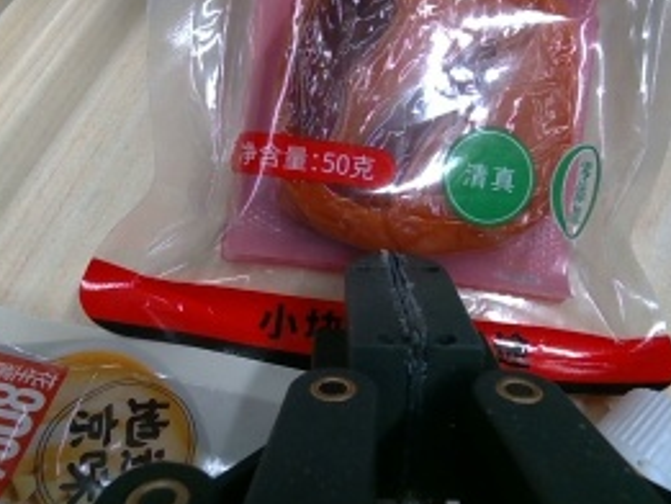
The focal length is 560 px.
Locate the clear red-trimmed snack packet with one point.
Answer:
(402, 122)

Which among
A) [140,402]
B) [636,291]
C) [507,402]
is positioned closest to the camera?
[507,402]

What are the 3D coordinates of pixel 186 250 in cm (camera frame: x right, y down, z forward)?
(-3.0, 0.0, 11.4)

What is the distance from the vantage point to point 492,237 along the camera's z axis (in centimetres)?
9.4

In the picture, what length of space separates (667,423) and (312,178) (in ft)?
0.256

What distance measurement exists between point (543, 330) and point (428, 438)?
0.036 meters

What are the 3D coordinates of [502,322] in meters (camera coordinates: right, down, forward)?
(0.029, 0.012, 0.095)

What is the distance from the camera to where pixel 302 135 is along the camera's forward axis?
9.7 centimetres

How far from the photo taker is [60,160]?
0.400 ft

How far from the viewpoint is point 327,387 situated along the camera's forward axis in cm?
6.9

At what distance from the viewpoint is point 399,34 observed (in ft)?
0.320

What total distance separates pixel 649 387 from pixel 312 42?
0.092m

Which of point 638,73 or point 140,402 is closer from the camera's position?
point 140,402

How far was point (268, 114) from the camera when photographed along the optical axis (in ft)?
0.318

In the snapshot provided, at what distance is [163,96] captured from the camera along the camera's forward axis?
0.130 meters

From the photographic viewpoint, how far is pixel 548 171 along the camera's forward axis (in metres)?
0.102

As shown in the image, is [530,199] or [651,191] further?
[651,191]

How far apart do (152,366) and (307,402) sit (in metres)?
0.045
